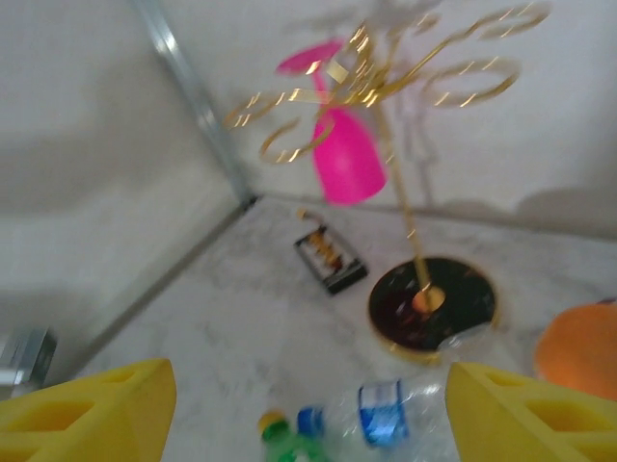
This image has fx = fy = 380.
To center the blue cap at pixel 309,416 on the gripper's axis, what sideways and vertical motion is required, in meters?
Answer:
It's 0.001m to the left and 0.252m down.
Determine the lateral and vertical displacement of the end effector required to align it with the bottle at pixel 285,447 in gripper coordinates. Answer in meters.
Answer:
The gripper should go 0.023m to the left and 0.248m down.
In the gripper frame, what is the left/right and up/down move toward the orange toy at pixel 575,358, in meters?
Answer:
Go 0.204m to the right and 0.137m down.
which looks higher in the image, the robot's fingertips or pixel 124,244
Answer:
Pixel 124,244 is higher in the image.
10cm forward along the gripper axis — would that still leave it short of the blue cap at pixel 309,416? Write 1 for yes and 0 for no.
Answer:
1
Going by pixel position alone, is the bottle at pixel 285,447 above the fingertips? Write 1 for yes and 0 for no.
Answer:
0.
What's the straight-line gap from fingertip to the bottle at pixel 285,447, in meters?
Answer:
Around 0.296m, I'd say.
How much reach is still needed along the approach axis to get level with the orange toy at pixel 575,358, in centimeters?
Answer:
Roughly 15.7cm.
